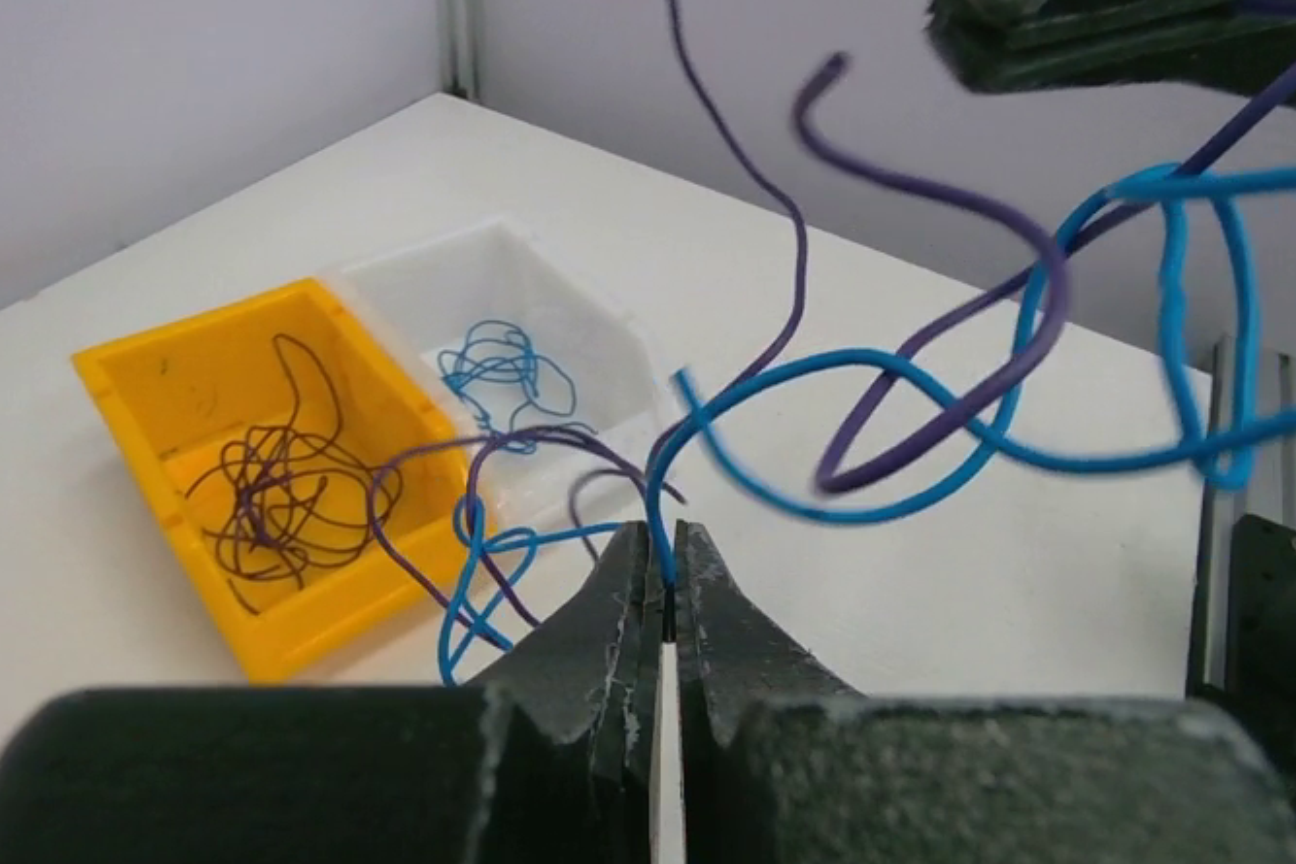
<question>Tell me how wide the yellow bin is.
a) 5 inches
b) 3 inches
c) 9 inches</question>
<answer>a</answer>
<question>Depth to the yellow bin, please.
a) 29 inches
b) 6 inches
c) 17 inches
d) 11 inches</question>
<answer>c</answer>
